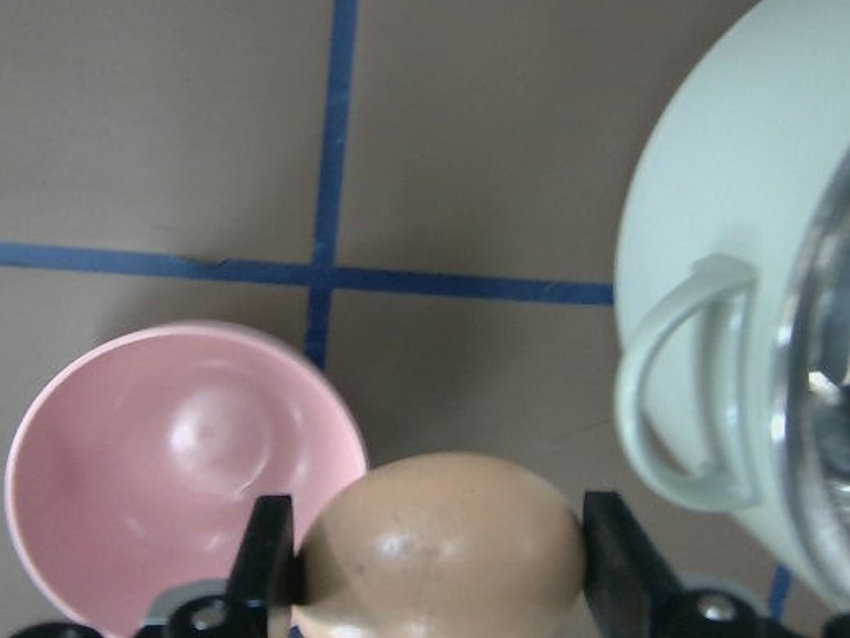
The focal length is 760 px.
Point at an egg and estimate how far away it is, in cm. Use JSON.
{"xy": [450, 552], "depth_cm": 14.5}
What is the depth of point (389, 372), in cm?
32.5
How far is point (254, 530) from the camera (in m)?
0.138
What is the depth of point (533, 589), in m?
0.145
